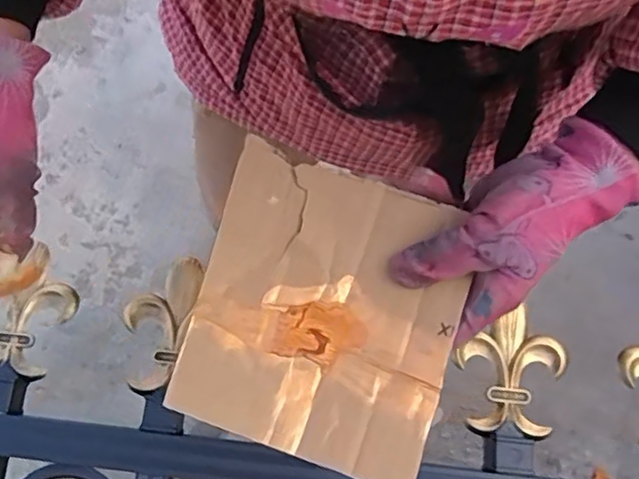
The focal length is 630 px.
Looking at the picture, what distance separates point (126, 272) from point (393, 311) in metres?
0.985

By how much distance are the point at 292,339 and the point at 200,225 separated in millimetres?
977

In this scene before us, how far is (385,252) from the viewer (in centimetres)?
35.1

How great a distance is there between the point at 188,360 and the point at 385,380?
105 millimetres

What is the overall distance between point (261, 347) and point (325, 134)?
192 millimetres

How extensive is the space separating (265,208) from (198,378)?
0.329ft

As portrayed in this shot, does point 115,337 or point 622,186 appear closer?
point 622,186

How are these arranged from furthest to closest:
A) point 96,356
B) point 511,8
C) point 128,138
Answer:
point 128,138
point 96,356
point 511,8

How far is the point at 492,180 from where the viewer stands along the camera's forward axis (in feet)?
1.189

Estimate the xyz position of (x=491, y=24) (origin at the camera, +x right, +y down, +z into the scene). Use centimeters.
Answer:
(7.7, -9.7, 29.1)

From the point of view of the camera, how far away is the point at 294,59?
0.420 m

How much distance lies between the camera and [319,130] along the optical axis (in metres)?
0.466

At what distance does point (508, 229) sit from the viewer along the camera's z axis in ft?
1.037

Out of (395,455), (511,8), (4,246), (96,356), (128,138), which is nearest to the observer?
(511,8)

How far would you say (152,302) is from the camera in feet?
1.666

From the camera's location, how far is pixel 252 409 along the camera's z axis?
1.085 feet

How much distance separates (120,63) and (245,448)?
103.1 cm

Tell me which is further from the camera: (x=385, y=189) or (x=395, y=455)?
(x=385, y=189)

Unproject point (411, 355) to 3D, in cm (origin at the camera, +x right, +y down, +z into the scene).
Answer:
(4.8, 6.2, 33.7)

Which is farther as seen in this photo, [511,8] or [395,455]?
[395,455]

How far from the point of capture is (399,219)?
0.353 meters

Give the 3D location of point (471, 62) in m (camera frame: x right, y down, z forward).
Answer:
(0.092, -0.107, 0.392)

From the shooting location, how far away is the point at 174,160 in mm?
1291
